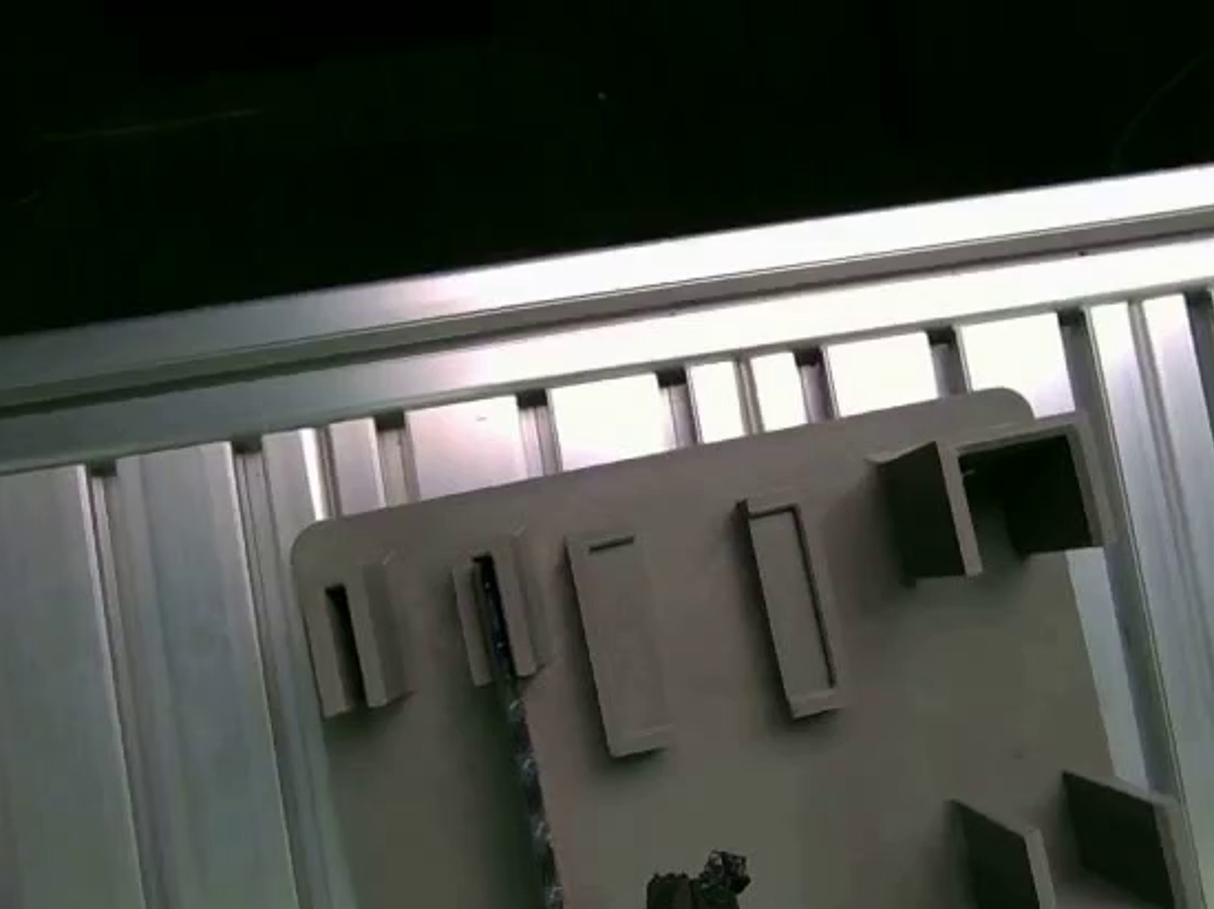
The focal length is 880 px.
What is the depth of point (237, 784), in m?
0.23
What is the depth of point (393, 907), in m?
0.23
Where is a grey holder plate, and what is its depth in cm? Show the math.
Location: (753, 682)
Edges: (352, 864), (1097, 718)
Apparent span = sqrt((1097 - 352)^2 + (864 - 718)^2) = 759 px
Real span: about 20.7 cm
Depth = focal length * real span / apparent span = 880 * 20.7 / 759 = 24.0 cm
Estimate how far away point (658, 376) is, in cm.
24.8
